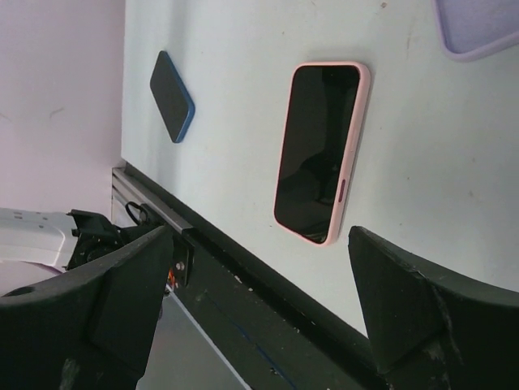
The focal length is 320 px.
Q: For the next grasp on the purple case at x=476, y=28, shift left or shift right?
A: right
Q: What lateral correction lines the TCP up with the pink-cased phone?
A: right 7.6 cm
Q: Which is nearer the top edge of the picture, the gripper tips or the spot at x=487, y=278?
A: the gripper tips
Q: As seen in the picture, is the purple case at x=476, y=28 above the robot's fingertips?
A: yes
